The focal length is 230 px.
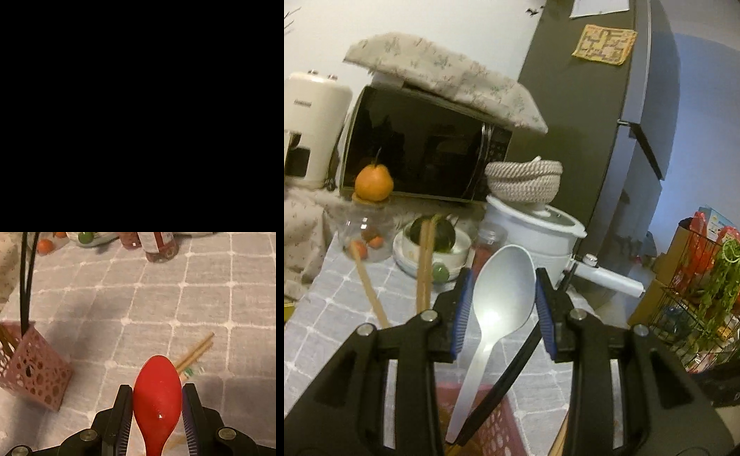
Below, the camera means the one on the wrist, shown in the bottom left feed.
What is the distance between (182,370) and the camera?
0.841 feet

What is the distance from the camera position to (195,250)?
361mm

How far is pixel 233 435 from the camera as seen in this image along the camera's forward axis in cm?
7.3

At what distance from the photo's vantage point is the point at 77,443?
75mm

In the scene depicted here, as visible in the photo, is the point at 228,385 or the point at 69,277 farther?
the point at 69,277

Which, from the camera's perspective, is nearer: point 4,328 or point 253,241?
point 4,328

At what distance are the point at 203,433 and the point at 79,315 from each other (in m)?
0.320

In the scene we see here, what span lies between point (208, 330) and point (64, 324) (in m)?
0.227

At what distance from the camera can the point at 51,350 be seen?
0.269 m

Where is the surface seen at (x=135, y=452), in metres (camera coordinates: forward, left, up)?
(0.224, 0.005, -0.114)

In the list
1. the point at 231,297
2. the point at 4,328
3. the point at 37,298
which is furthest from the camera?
the point at 37,298

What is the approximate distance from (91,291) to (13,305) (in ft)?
0.667

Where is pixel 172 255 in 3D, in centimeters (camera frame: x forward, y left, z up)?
(36.5, -5.6, 15.0)

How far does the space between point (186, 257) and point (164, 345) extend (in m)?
0.171

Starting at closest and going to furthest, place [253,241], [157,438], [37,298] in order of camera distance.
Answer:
[157,438]
[253,241]
[37,298]

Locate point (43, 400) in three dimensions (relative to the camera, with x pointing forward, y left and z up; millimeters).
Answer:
(256, 114, -68)

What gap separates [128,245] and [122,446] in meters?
0.405

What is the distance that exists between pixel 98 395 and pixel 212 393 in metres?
0.135

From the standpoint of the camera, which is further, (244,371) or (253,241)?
(253,241)

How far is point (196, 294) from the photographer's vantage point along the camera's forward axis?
1.023 ft

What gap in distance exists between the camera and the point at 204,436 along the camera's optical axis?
7.6cm

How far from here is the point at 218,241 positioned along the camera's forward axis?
14.01 inches

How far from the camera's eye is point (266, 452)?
0.065 metres
